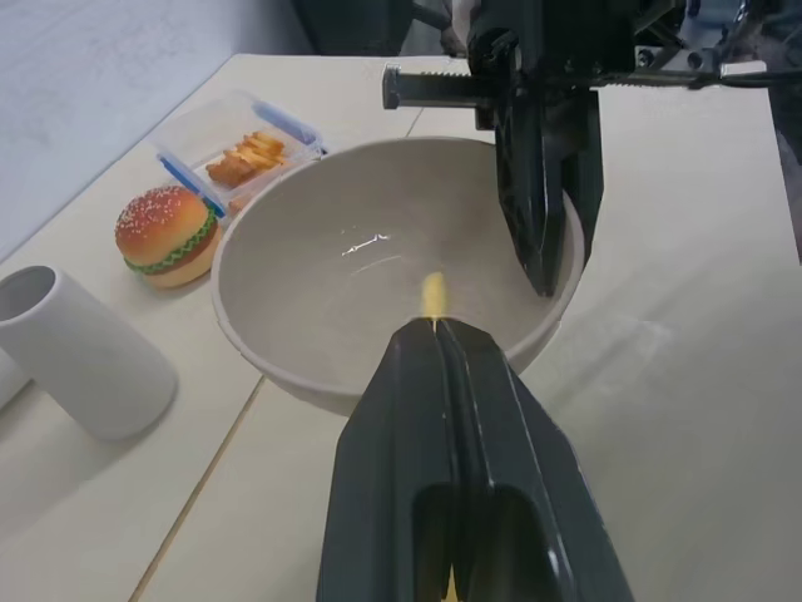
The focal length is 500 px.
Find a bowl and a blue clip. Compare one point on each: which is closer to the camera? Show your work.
Bowl: at (313, 301), depth ~ 20.3 cm
Blue clip: at (287, 123), depth ~ 55.8 cm
Compare the depths: 20.3 < 55.8
Closer to the camera: bowl
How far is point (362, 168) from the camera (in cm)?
21.1
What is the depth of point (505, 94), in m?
0.173
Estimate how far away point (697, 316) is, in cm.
34.2
